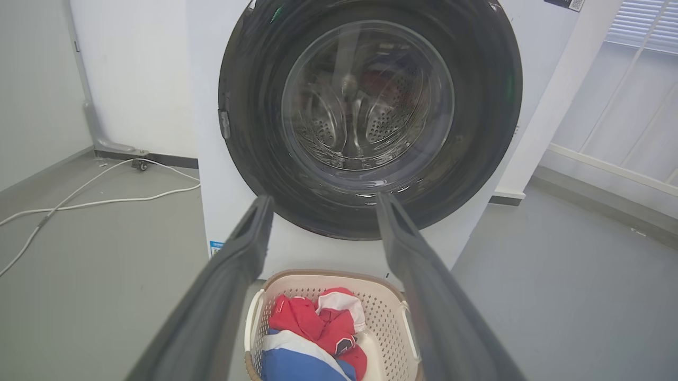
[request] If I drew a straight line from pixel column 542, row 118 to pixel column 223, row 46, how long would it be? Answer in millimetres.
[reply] 1256 mm.
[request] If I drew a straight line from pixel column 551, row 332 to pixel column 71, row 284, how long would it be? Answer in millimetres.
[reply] 1260 mm.
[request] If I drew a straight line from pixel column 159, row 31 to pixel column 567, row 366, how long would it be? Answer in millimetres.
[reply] 1573 mm.
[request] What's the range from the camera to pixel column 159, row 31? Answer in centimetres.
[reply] 87.0 cm.
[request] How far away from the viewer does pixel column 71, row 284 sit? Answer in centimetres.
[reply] 59.7 cm.
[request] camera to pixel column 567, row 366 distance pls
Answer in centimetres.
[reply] 60.5 cm.
